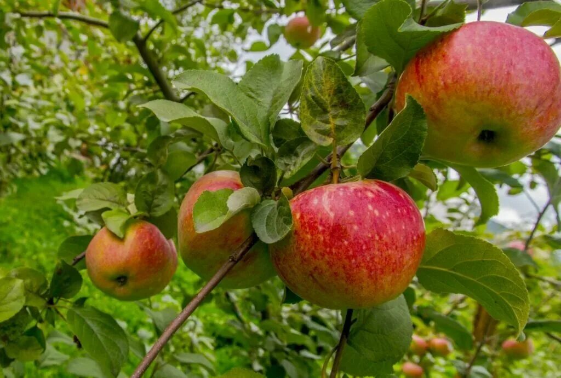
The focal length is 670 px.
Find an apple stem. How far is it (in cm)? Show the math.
Pixel: (335, 164)
Opposite edges: (334, 139), (335, 183)
Span in pixels = √((335 − 334)² + (183 − 139)²) = 44 px
Actual span ≈ 2.3 cm
Distance = focal length × actual span ÷ span in pixels = 670 × 2.3 ÷ 44 = 35.0 cm
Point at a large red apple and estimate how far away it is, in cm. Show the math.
Pixel: (350, 244)
Opposite edges: (276, 268), (422, 220)
Span in pixels = √((422 − 276)² + (268 − 220)²) = 154 px
Actual span ≈ 7.5 cm
Distance = focal length × actual span ÷ span in pixels = 670 × 7.5 ÷ 154 = 32.6 cm
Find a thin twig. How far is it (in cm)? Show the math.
Pixel: (536, 226)
Opposite edges: (524, 251), (550, 198)
Span in pixels = √((550 − 524)² + (251 − 198)²) = 59 px
Actual span ≈ 5.5 cm
Distance = focal length × actual span ÷ span in pixels = 670 × 5.5 ÷ 59 = 62.5 cm
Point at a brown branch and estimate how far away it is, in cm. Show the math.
Pixel: (136, 40)
Opposite edges: (19, 12), (179, 98)
Span in pixels = √((179 − 19)² + (98 − 12)²) = 182 px
Actual span ≈ 19.7 cm
Distance = focal length × actual span ÷ span in pixels = 670 × 19.7 ÷ 182 = 72.5 cm
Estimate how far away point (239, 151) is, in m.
0.405
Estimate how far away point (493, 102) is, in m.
0.323
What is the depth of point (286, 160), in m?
0.359
